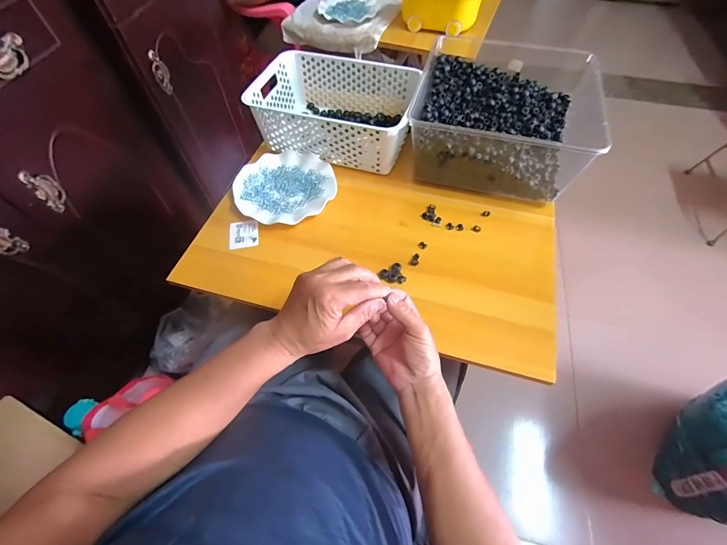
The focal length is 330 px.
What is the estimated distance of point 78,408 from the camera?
0.693m

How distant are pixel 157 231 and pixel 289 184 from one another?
506 mm

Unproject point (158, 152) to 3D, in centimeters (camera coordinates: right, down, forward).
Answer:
(-51.5, -30.3, 83.5)

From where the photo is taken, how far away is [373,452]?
450mm

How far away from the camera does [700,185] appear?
1.271 meters

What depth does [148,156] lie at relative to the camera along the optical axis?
81.4cm

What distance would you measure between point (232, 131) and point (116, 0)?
432 millimetres

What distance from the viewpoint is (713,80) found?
68.24 inches

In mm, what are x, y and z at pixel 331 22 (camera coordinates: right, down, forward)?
(-93, -736, 977)

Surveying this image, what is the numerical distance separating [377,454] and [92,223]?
769 mm

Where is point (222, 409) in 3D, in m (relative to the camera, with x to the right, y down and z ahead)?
(-0.148, 0.143, 0.347)

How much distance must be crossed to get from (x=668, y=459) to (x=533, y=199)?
74.1 cm

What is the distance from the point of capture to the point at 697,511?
2.414 feet

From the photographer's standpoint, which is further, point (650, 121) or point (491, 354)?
point (650, 121)

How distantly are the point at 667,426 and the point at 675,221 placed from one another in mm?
882

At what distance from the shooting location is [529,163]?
586 millimetres

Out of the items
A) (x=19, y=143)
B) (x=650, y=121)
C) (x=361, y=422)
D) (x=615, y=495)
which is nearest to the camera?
(x=361, y=422)

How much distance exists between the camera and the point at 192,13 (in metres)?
0.808

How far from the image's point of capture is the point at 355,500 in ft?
1.050

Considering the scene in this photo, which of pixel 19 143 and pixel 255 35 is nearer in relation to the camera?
pixel 19 143

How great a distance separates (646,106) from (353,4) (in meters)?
1.431

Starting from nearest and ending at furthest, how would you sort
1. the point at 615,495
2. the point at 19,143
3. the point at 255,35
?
the point at 19,143 → the point at 615,495 → the point at 255,35

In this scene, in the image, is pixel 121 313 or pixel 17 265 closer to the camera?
pixel 17 265
